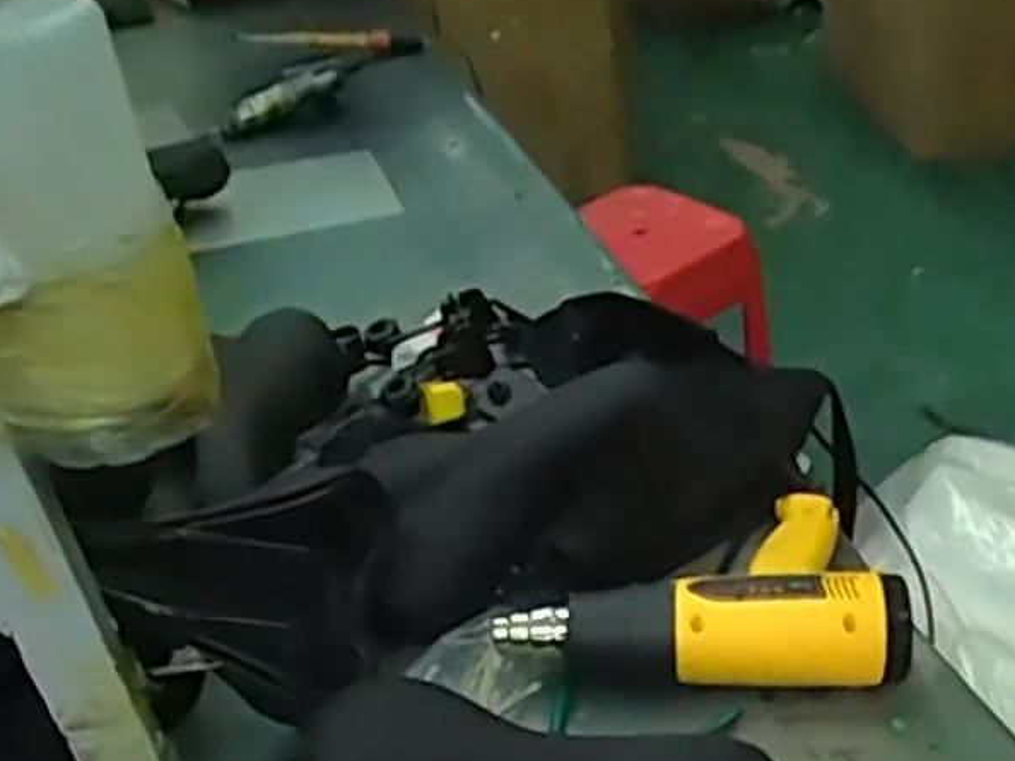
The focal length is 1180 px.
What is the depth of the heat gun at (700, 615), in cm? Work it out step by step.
Endpoints: (493, 618), (912, 618)
Physical size ≈ 29.4 cm
Size in pixels = 912 - 493 = 419 px
Depth = focal length × physical size / size in pixels = 1180 × 29.4 / 419 = 82.8 cm
